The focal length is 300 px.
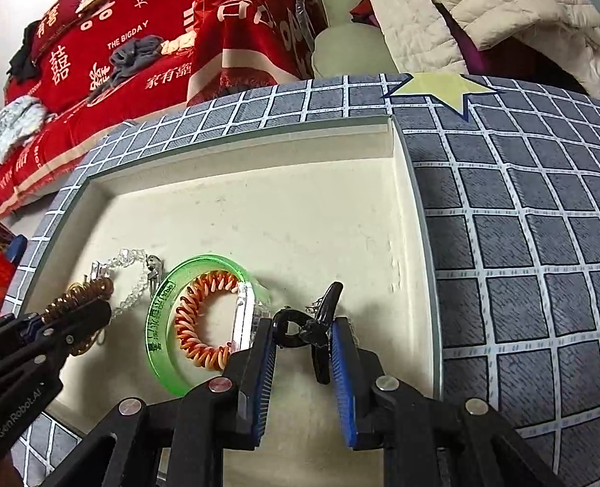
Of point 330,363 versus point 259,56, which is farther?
point 259,56

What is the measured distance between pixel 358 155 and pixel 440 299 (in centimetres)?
11.6

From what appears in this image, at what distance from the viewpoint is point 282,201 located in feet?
0.653

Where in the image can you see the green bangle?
[163,325]

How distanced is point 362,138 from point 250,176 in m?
0.087

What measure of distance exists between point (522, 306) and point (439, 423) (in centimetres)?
10.1

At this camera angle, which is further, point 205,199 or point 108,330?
point 205,199

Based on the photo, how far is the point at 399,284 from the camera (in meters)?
0.147

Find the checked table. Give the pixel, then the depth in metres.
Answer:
(553, 261), 0.128 metres

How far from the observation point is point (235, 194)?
0.703ft

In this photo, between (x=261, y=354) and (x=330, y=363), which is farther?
(x=330, y=363)

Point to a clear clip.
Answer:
(243, 315)

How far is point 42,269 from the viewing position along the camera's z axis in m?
0.191

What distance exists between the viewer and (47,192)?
4.088ft

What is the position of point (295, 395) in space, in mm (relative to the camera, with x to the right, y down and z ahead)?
(-2, 70, 127)

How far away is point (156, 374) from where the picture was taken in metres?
0.133

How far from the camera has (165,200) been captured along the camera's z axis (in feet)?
0.763

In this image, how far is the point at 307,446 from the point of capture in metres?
0.111

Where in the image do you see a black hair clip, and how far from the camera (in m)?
(317,325), 0.120 m

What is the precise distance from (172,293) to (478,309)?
0.551 ft

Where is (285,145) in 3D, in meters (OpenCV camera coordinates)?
(-0.010, -0.070, 0.206)
